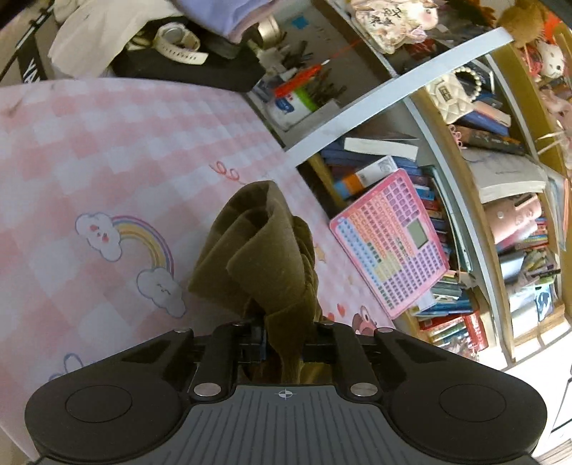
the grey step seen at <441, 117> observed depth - not in frame
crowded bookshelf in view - 1
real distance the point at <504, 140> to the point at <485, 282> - 42.6cm
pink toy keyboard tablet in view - 1
